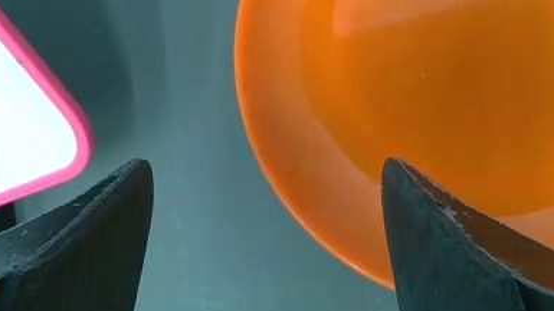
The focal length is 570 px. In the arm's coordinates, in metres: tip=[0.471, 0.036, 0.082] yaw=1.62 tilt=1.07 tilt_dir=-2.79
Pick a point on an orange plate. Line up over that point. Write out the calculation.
Orange plate: pixel (511, 5)
Going straight down, the gripper lands at: (324, 170)
Gap right in the image ≈ 0.059 m
Gap up in the image ≈ 0.050 m
Image right, in the arm's axes = (cos(yaw), sin(yaw)) = (cos(1.62), sin(1.62)) = (-0.049, 0.999)
Image up, in the arm's axes = (-sin(yaw), cos(yaw)) = (-0.999, -0.049)
Move = gap right * image right + gap up * image up = 0.059 * (-0.049, 0.999) + 0.050 * (-0.999, -0.049) = (-0.053, 0.056) m
Goal = tip + move = (0.471, 0.036) + (-0.053, 0.056) = (0.418, 0.092) m
Distance to move = sqrt((-0.053)^2 + 0.056^2) = 0.077 m
Lined up to begin with (within 0.02 m)? 0.077 >= 0.02, so no
